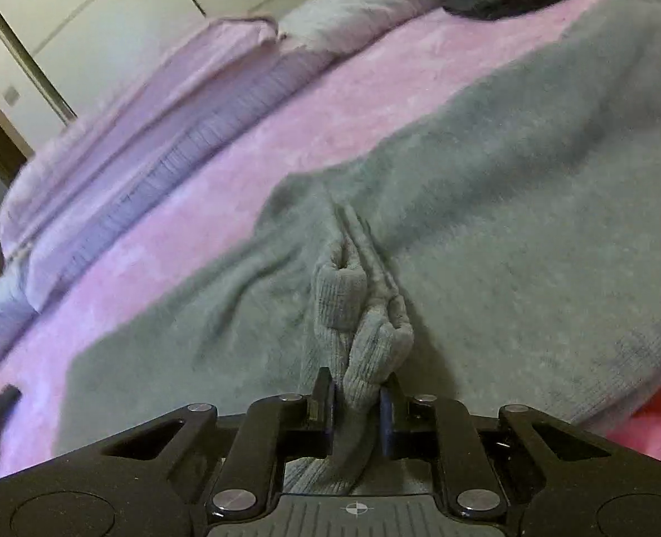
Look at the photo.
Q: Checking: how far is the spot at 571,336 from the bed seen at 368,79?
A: 55.6 centimeters
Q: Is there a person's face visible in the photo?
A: No, there isn't.
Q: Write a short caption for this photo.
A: A black gripper pinches a bunched-up fold of grey knitted fabric lying on a pink surface.
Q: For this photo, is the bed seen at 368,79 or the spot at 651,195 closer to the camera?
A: the spot at 651,195
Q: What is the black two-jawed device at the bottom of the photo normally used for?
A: It is used to grasp and hold objects.
